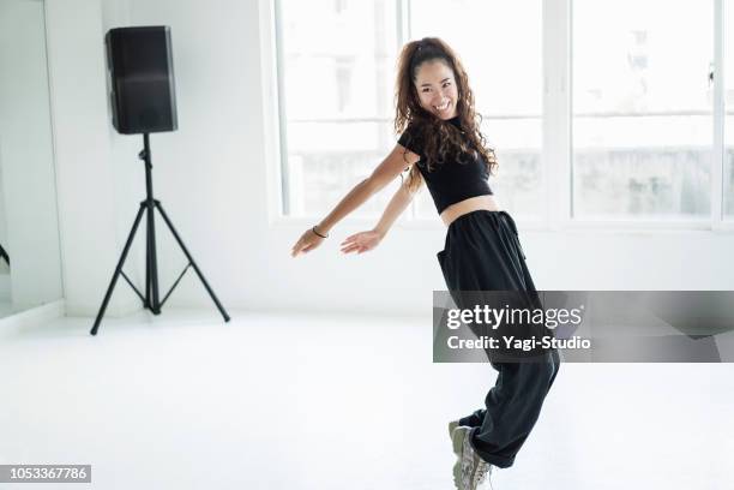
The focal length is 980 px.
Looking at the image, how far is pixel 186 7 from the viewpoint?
19.3 feet

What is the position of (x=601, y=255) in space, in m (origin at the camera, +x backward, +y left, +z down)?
(-5.37, -1.29, 0.06)

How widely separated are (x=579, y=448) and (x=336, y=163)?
2.96 metres

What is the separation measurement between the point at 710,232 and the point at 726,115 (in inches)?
24.2

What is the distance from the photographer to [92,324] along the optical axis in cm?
574

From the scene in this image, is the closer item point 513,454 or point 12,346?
point 513,454

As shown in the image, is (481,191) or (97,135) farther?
(97,135)

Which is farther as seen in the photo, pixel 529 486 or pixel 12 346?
pixel 12 346

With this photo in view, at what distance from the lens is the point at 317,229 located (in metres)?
2.89

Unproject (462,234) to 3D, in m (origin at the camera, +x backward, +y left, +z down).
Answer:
(-2.83, -0.28, -0.03)

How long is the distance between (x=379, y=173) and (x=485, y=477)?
98cm

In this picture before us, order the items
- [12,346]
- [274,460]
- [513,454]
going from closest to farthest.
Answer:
[513,454] < [274,460] < [12,346]

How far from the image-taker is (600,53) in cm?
535

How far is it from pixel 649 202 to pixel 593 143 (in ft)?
1.49

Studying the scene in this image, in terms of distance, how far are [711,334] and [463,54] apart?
2055 millimetres

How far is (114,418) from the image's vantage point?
13.1ft

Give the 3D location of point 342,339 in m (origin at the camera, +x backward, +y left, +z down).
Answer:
(-5.24, 0.13, 0.51)

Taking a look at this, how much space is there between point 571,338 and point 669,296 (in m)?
0.61

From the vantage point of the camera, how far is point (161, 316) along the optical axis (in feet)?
19.4

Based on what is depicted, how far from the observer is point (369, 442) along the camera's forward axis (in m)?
3.61

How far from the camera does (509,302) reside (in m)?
2.78

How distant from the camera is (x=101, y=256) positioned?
5.91 metres

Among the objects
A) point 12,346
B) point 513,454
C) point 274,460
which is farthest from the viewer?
point 12,346
